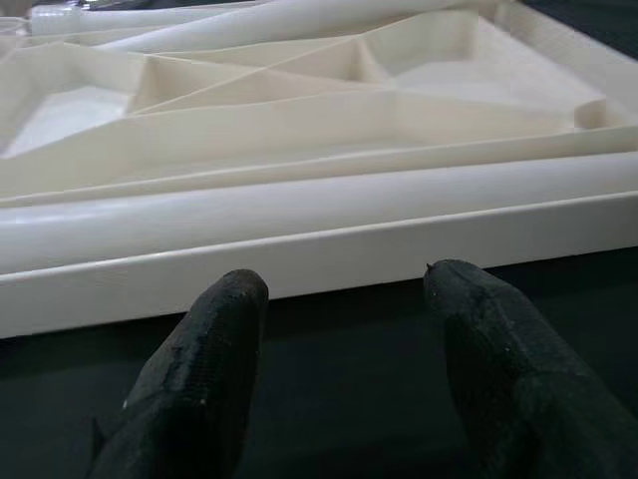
1. Depth estimate for the spot at pixel (193, 371), please. Give it in mm.
61
2. If I drew a straight line from the spot at pixel (292, 244) to the spot at pixel (193, 371), how long would it be? Give it in mm.
86
3. which of the spot at pixel (192, 202) and the spot at pixel (511, 417) does the camera see from farther away
spot at pixel (192, 202)
4. Report the depth value at the spot at pixel (569, 407). Give it in mm.
53
5. What distance is the spot at pixel (292, 244) from the camera at? Give it in mm.
145
6. What's the distance to the spot at pixel (233, 339) from the camera position? Give it in mm.
72
7. how far apart the spot at pixel (234, 307) and the spot at pixel (511, 417)
Give it in mm.
49
8. Tell me the distance between the spot at pixel (192, 202) and the spot at pixel (233, 339). Give it in mm.
87
